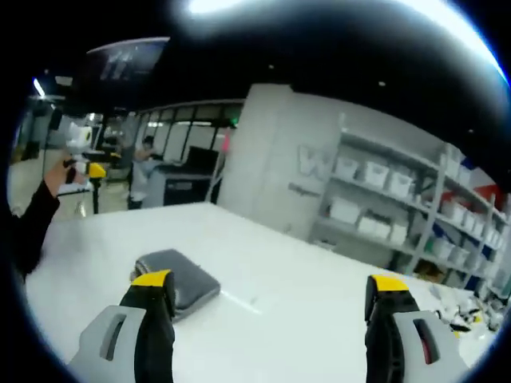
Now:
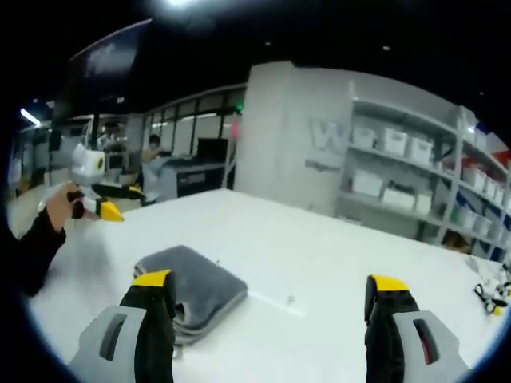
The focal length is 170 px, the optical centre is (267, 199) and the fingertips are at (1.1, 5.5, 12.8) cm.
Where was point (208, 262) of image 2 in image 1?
[193, 264]
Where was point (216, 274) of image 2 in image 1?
[199, 273]
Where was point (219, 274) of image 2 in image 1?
[201, 274]
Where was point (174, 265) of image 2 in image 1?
[168, 263]
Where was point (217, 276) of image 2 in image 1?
[200, 275]
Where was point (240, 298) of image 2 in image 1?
[214, 294]
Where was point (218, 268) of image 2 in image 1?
[200, 269]
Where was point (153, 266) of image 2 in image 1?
[152, 262]
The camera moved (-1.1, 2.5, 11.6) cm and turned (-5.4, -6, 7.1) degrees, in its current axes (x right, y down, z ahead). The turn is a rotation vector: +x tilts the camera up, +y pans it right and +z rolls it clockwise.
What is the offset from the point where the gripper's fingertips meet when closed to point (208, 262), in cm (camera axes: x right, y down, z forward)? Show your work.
Match in image 1: (193, 264)
Lens distortion: too large to triangulate
Depth by eye ≈ 31.5 cm
Right of the camera ≈ -11.9 cm
Down from the camera ≈ 12.9 cm
From the fingertips = (right, down, depth) − fingertips = (-11.9, 12.9, 31.5) − (1.1, 5.5, 12.8) = (-13.0, 7.4, 18.7) cm
Between the fingers? no
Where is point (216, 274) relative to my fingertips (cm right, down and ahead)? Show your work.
Match in image 1: (199, 273)
Lens distortion: too large to triangulate
Depth by eye ≈ 28.3 cm
Right of the camera ≈ -9.4 cm
Down from the camera ≈ 13.9 cm
From the fingertips = (right, down, depth) − fingertips = (-9.4, 13.9, 28.3) − (1.1, 5.5, 12.8) = (-10.5, 8.4, 15.5) cm
Between the fingers? no
